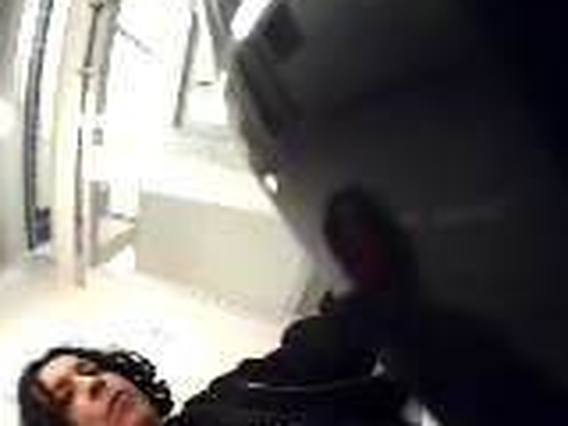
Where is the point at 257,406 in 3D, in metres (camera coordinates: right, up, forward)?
(-0.025, -0.306, 0.364)

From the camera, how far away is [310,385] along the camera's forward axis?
1.292ft

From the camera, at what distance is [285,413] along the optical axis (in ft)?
1.155

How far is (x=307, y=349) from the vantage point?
0.439 meters

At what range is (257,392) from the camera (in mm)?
362

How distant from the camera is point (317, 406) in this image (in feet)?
1.198

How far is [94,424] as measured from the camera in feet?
0.736

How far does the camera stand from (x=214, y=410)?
1.186ft

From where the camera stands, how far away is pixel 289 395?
353 millimetres

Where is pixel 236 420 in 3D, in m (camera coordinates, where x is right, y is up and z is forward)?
(-0.056, -0.323, 0.340)

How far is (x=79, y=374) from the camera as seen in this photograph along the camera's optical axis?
269mm
